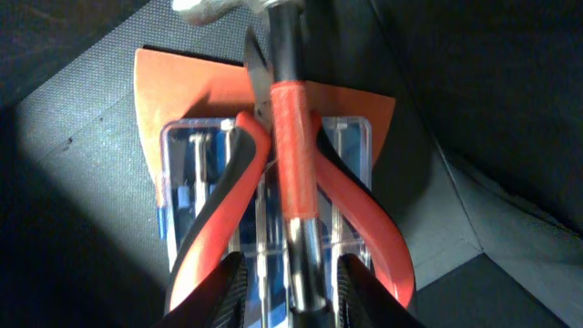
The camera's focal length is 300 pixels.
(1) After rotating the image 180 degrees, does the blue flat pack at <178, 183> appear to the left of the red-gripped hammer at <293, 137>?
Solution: no
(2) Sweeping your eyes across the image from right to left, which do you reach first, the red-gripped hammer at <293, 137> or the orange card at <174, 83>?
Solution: the red-gripped hammer
